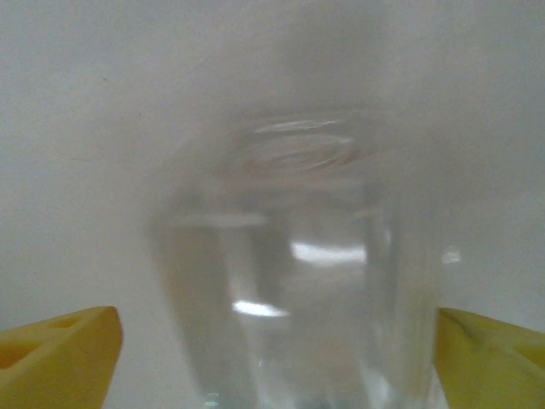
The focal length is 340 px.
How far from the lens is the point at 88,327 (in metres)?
0.080

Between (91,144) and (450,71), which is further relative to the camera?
(91,144)

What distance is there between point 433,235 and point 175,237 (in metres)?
0.097

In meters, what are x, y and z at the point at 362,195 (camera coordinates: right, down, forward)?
(0.031, -0.003, 0.114)

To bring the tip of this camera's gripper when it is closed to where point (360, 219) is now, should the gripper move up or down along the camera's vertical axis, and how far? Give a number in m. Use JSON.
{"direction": "up", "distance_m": 0.028}

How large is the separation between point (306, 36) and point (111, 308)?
9.4cm

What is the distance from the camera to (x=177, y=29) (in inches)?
4.00

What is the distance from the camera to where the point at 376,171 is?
11.0cm

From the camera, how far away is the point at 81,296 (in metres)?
0.157

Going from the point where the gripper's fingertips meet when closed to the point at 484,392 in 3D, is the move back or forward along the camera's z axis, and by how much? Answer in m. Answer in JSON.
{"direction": "back", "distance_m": 0.022}

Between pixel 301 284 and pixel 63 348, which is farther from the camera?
pixel 301 284

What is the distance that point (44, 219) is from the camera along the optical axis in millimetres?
141

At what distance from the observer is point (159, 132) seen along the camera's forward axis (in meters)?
0.117

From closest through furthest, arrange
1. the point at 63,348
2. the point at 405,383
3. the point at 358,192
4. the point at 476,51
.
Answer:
the point at 63,348 → the point at 476,51 → the point at 358,192 → the point at 405,383

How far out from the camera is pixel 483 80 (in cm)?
9.4

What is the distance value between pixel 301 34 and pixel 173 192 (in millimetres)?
71

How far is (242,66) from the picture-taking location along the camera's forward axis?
10.3cm

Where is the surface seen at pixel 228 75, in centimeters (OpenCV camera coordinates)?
(-1.3, -4.1, 10.5)

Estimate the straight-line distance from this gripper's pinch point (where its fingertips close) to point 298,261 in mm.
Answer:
38

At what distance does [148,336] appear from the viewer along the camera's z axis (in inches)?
6.33

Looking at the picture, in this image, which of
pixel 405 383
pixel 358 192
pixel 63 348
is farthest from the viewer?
pixel 405 383

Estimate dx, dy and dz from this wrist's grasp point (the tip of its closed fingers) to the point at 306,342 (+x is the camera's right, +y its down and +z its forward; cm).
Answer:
(1.4, 2.6, 5.2)

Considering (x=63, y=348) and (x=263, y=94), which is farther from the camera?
(x=263, y=94)

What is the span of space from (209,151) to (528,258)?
11.6 centimetres

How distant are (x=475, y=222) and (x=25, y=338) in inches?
5.16

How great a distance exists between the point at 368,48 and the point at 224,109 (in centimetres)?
4.8

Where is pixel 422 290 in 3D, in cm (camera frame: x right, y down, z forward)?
(5.7, 3.3, 12.6)
